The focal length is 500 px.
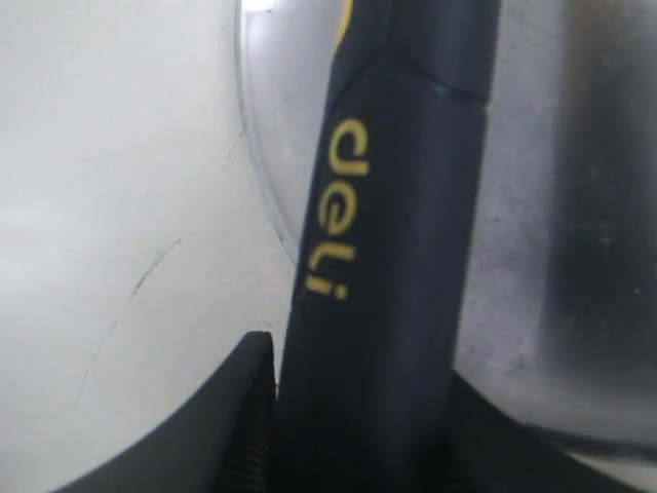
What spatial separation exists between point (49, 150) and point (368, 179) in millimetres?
358

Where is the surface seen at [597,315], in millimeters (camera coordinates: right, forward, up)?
(58, 108, -19)

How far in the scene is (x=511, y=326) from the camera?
0.399 feet

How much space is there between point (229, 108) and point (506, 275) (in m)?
0.13

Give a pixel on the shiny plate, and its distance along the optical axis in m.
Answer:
(576, 205), 0.113 m

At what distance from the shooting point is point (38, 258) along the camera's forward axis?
39.9 centimetres

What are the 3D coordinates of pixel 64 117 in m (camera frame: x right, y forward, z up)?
(-0.176, 0.343, 0.073)

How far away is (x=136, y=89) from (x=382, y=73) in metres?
0.23

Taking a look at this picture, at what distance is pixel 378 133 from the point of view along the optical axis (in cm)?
7.7

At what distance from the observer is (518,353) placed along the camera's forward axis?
4.67 inches

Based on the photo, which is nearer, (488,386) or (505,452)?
(505,452)

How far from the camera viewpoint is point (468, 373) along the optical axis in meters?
0.12

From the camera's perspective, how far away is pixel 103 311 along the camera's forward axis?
1.035 feet

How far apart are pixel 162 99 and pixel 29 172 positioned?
22.0 cm

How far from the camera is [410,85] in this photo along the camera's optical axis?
0.07 metres

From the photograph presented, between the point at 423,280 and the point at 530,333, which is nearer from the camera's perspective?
the point at 423,280

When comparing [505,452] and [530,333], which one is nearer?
[505,452]

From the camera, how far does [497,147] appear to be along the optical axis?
4.95 inches
